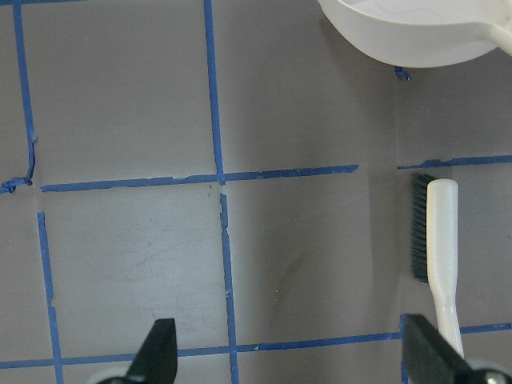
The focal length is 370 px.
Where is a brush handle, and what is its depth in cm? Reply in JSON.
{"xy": [443, 190], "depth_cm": 45.5}
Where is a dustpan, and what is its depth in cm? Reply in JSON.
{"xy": [413, 34], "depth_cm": 34.3}
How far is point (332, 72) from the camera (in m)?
0.48
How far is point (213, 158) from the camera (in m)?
0.49
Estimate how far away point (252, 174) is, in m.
0.49
